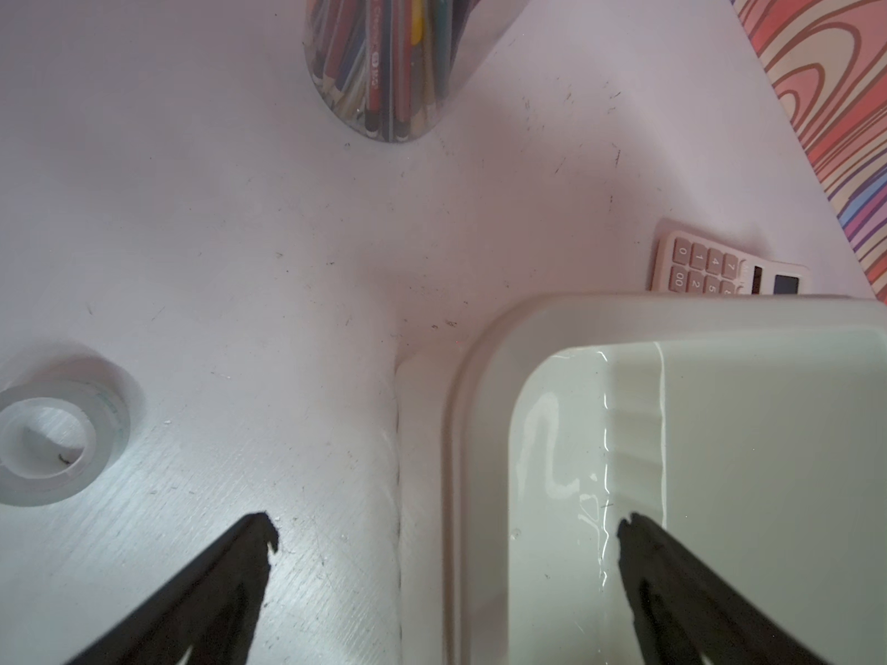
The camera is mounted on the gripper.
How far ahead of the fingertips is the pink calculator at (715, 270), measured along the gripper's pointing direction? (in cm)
23.3
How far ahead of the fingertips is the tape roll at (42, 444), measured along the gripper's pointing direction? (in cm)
6.0
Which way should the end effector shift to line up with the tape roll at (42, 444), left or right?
left
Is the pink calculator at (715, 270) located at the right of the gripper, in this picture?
Yes.
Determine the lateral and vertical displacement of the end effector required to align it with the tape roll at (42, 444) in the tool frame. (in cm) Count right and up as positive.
-17.4, -2.8
